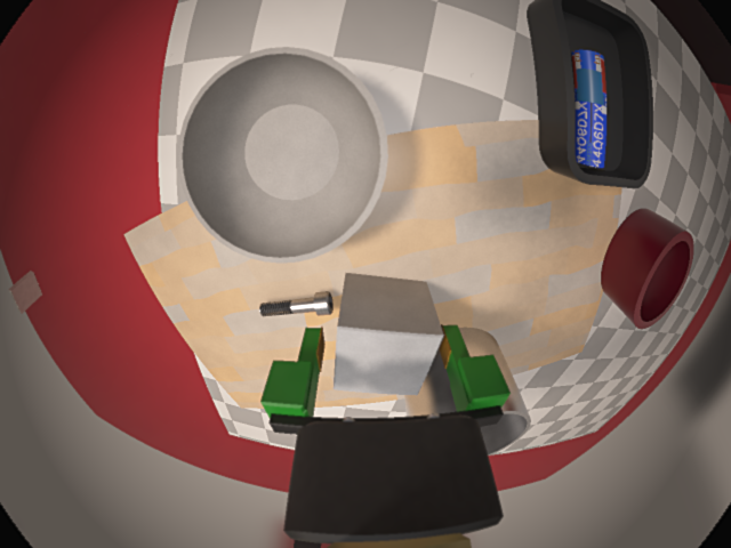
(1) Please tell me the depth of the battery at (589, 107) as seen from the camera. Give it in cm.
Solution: 9.0cm from the camera.
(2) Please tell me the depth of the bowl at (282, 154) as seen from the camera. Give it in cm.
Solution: 12.9cm from the camera.
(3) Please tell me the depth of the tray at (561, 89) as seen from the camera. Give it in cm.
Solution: 8.6cm from the camera.
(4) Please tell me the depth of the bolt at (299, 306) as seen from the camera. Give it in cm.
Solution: 16.9cm from the camera.
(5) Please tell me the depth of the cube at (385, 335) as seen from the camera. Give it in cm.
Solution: 12.6cm from the camera.
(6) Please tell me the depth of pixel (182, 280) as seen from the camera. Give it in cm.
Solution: 17.5cm from the camera.
